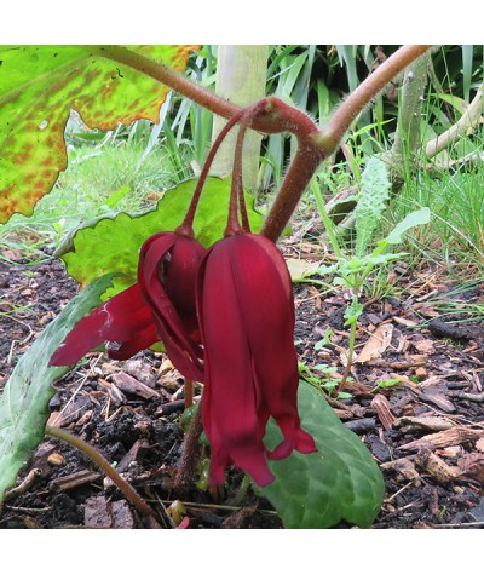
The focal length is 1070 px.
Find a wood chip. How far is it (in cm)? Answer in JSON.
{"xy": [133, 386], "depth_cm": 41.9}
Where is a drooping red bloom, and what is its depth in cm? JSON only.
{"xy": [247, 355], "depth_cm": 25.5}
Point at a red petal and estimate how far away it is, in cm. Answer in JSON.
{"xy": [229, 375], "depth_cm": 25.5}
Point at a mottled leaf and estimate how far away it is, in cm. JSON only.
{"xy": [133, 231], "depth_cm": 33.7}
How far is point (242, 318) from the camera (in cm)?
25.6
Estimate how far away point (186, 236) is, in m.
0.27
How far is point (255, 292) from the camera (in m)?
0.26
